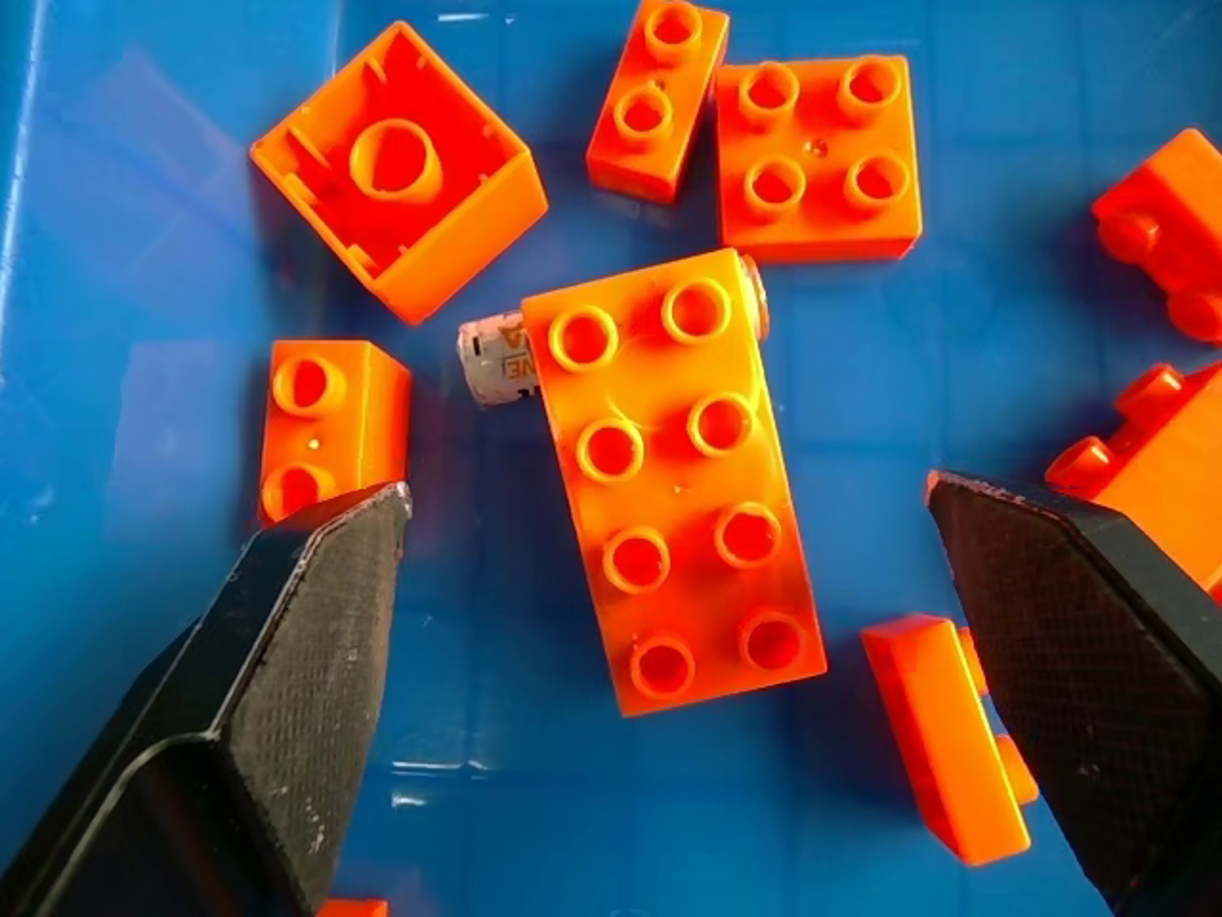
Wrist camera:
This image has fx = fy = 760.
Please tell me the depth of the large orange brick at pixel (680, 478) as seen from the camera. Give it in cm. No need to be exact.
Close to 10 cm.
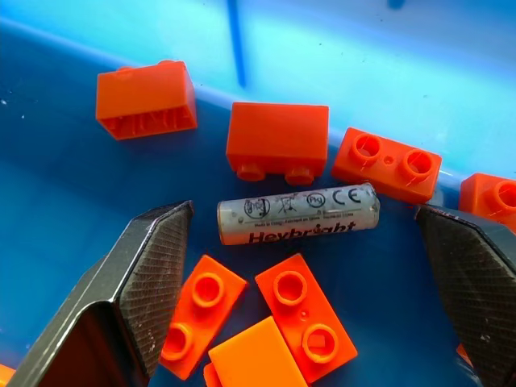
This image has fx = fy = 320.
Please tell me the depth of the slim grey-silver metal battery at pixel (298, 213) as seen from the camera. Give it in cm. No need to be exact.
Close to 10 cm.
